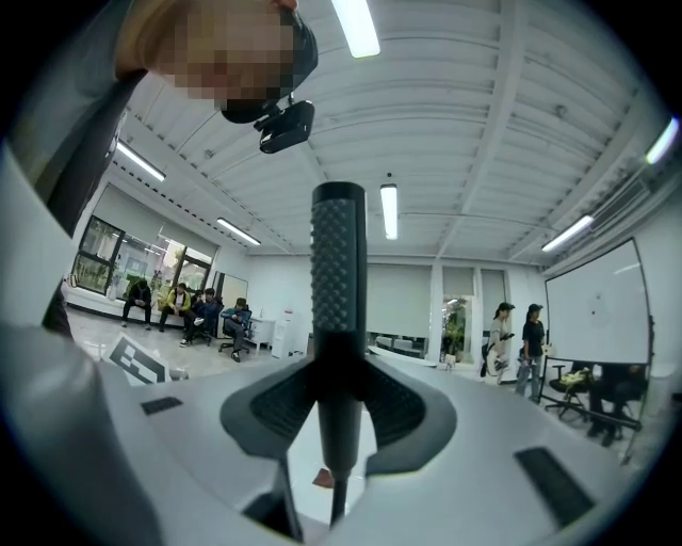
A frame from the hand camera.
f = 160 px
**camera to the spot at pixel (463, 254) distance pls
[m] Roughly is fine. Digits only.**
3.0

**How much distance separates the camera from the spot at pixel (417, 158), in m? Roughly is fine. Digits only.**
1.4

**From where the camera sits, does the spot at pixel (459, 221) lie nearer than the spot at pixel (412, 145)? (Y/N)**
N.

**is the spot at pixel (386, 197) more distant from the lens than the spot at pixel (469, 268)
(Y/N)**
N.

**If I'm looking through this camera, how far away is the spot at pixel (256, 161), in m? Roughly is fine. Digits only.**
1.7

